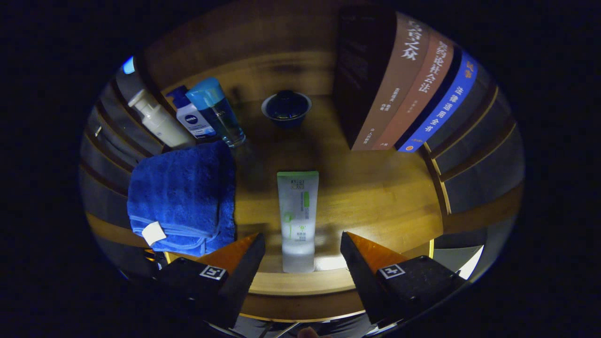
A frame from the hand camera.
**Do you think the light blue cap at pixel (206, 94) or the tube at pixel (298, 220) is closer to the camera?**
The light blue cap

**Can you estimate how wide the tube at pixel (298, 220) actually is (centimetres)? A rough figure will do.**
~4 cm

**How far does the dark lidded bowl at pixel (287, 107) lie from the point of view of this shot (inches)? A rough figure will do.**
~8 in

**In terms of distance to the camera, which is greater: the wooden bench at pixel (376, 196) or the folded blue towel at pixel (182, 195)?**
The wooden bench

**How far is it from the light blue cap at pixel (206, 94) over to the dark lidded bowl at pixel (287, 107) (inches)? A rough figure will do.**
~5 in

